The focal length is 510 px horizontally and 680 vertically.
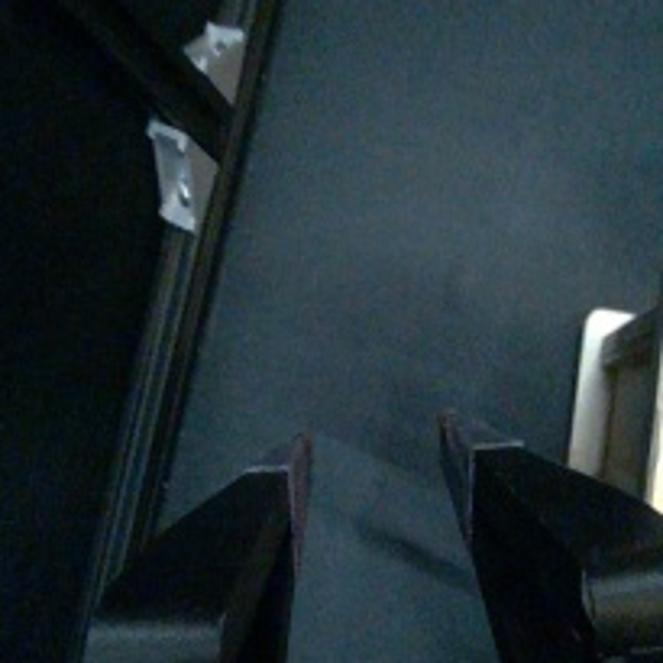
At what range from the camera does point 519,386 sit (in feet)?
0.699

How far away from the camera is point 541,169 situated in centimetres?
22.0

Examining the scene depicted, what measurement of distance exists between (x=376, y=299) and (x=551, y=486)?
14.8 cm

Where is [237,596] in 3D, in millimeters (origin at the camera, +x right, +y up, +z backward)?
(-14, -30, -76)

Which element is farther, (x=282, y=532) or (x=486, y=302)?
(x=486, y=302)

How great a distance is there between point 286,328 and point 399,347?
56mm

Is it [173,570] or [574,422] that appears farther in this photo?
[574,422]

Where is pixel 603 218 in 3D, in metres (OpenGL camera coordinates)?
(0.118, 0.037, -0.212)

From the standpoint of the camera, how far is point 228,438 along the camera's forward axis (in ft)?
0.828

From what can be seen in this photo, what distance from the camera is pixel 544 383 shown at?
0.690ft

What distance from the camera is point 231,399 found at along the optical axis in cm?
25.3

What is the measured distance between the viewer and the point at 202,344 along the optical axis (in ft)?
0.859

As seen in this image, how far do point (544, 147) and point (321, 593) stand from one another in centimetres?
18.2

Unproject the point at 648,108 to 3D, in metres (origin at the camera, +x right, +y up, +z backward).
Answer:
(0.138, 0.073, -0.212)

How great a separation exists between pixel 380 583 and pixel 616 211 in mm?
160

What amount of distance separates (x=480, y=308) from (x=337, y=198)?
0.078 metres

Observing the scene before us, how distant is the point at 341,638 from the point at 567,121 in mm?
201

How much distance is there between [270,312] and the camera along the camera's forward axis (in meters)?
0.251

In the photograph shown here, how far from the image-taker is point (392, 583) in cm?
22.0

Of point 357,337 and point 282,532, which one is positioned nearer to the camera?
point 282,532

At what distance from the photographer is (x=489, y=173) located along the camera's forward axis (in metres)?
0.227
